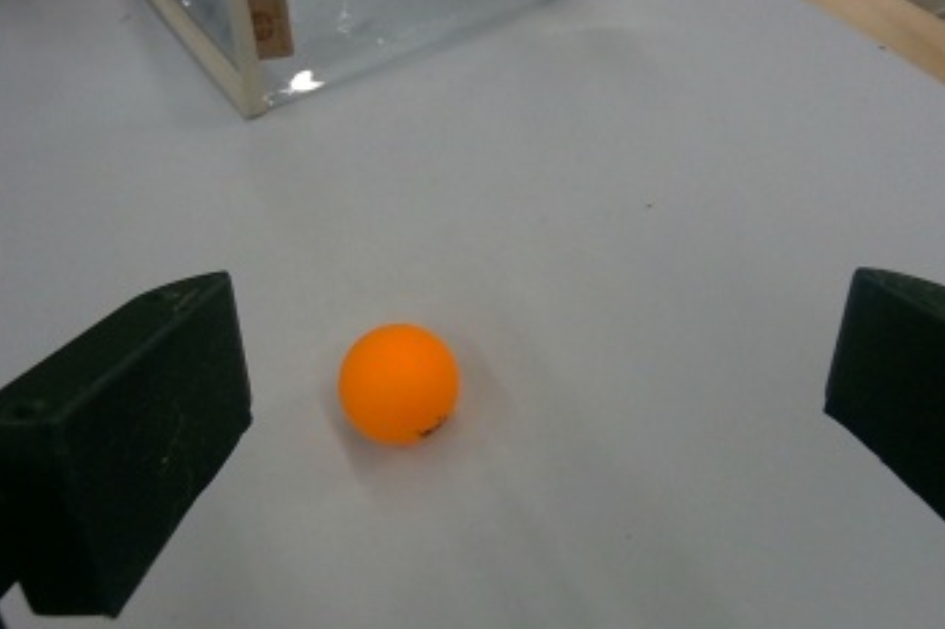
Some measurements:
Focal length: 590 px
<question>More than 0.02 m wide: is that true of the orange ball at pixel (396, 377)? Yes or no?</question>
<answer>yes</answer>
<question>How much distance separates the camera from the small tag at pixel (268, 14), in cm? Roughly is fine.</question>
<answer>The small tag at pixel (268, 14) sits about 27 cm away.</answer>
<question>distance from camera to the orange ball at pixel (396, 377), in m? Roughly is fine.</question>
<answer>0.19 m.</answer>
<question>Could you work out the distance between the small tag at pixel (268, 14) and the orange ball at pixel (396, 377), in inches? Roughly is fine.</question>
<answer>I get 7 in.</answer>
